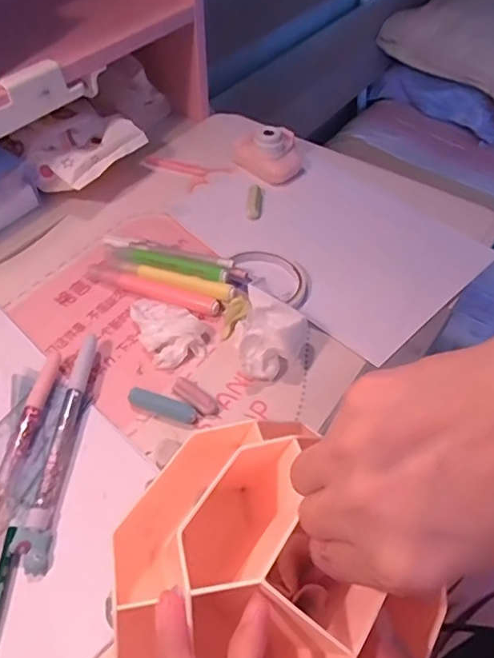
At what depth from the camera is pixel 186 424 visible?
40.1cm

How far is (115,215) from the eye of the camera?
574mm

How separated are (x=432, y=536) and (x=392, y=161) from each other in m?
1.215

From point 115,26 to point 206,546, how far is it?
63.3cm

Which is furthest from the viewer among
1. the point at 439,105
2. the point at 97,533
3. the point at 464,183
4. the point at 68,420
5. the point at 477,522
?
the point at 439,105

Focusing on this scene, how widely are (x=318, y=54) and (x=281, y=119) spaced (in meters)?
0.218

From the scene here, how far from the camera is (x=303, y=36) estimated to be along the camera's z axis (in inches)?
52.77

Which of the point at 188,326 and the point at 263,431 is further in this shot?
the point at 188,326

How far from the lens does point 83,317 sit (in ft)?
1.544

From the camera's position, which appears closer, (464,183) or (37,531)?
(37,531)

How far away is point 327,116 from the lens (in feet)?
4.911

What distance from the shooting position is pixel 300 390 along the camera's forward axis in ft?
1.394

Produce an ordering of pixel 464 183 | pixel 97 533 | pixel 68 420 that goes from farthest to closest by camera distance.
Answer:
pixel 464 183
pixel 68 420
pixel 97 533

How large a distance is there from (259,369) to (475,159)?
41.89 inches

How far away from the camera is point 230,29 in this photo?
1.366 metres

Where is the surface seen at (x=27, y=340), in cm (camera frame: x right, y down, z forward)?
(-19.4, 1.1, 45.1)

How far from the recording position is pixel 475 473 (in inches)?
6.04

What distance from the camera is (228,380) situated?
0.431m

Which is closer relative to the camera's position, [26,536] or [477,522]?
[477,522]

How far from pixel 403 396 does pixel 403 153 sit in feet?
3.945

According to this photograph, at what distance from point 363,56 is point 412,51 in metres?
0.122

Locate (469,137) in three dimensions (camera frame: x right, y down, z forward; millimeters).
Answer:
(542, -466, 1252)

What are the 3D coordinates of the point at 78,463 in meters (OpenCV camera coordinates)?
(-0.126, 0.100, 0.382)
